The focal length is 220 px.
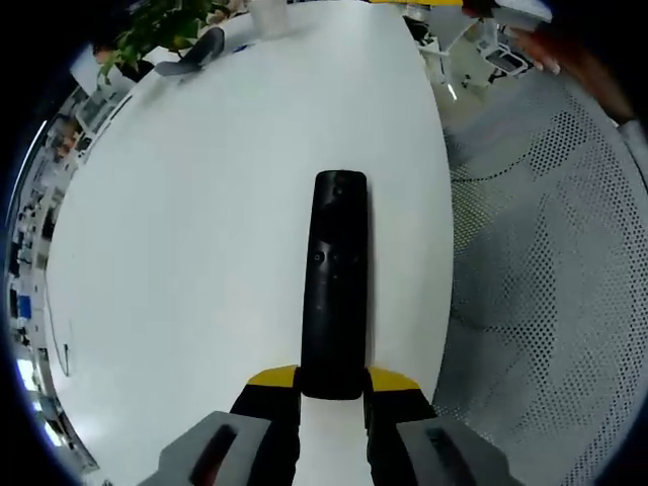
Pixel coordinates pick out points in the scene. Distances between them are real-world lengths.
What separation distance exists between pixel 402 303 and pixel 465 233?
8.7 cm

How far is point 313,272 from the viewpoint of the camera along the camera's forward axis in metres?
0.12

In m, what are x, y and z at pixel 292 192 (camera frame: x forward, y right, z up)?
(0.160, -0.034, 0.053)

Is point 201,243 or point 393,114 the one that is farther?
point 393,114

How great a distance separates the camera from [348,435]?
4.64 inches

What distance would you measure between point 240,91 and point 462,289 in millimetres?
347

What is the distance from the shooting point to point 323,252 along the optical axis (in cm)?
12.1

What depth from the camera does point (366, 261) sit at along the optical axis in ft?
0.41

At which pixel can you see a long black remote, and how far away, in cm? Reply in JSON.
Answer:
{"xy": [337, 284], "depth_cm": 11.8}

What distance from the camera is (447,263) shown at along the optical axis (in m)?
0.14

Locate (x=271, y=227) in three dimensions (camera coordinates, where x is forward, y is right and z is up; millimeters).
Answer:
(155, -48, 25)

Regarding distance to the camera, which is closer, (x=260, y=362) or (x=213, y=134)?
(x=260, y=362)

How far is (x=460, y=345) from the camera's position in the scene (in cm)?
13.1

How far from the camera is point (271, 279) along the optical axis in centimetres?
14.6

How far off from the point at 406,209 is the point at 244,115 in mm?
204

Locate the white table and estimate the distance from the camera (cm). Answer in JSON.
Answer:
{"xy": [192, 233], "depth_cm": 15.7}

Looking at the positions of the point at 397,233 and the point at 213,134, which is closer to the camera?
the point at 397,233

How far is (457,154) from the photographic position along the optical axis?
163 mm

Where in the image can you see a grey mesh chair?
(547, 273)

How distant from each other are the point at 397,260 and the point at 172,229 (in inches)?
7.91
